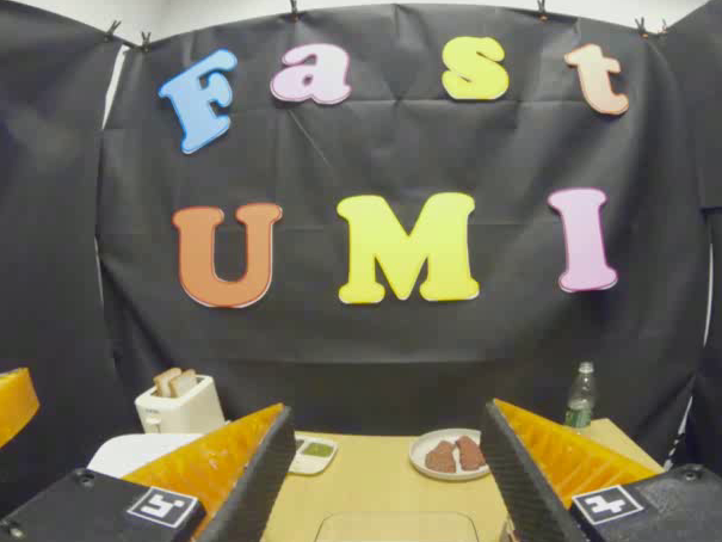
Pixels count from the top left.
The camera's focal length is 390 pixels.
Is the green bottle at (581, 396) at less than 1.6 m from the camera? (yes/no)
Yes.
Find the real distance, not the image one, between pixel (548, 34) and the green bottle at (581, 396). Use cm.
I'd say 127.1 cm.
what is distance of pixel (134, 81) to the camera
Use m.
0.910 m or so.
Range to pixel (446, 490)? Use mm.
Looks like 612 mm.
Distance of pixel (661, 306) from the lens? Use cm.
Maybe 85.3 cm.
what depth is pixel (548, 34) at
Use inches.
Somewhere near 37.5 in.
